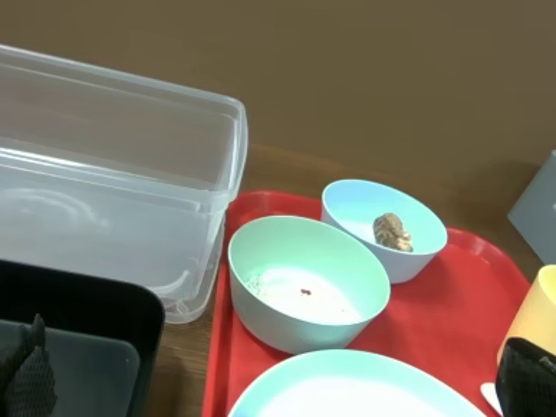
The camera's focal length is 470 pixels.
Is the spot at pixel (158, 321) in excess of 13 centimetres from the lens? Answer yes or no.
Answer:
yes
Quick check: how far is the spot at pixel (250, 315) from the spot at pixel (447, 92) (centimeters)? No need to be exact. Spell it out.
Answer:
forty-two centimetres
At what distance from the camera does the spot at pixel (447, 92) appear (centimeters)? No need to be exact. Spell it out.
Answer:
fifty-eight centimetres
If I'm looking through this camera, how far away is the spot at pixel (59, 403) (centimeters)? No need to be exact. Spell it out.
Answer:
twenty-five centimetres
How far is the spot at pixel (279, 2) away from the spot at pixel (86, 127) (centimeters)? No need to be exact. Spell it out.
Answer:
twenty-six centimetres
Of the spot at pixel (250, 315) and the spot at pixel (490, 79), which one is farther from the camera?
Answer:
the spot at pixel (490, 79)
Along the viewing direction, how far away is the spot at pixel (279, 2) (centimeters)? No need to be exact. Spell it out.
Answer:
fifty-three centimetres
